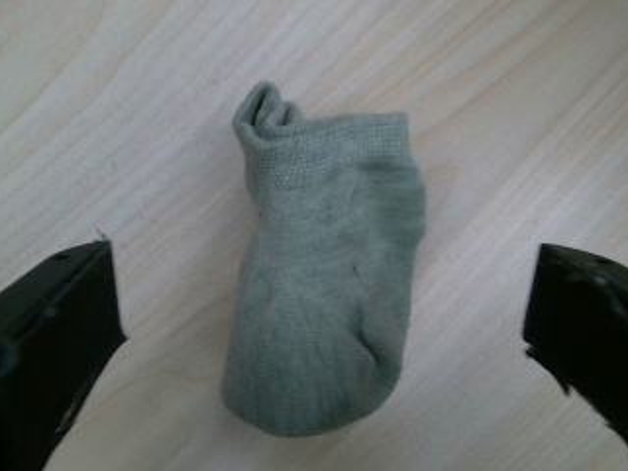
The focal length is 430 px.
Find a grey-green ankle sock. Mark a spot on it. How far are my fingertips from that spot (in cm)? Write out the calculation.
Where the fingertips would meet: at (319, 264), depth ≈ 11.4 cm
Grey-green ankle sock: at (322, 265), depth ≈ 10.8 cm
Forward = object depth - fingertip depth = 10.8 - 11.4 = -0.6 cm
Right of the fingertips ≈ 0.1 cm
Down from the fingertips ≈ 0.0 cm
Straight-line distance = √(forward² + right² + down²) = √((-0.6)² + 0.1² + 0.0²) = 0.6 cm
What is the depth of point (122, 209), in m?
0.15
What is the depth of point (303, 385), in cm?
10.7
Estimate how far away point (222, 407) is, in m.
0.14
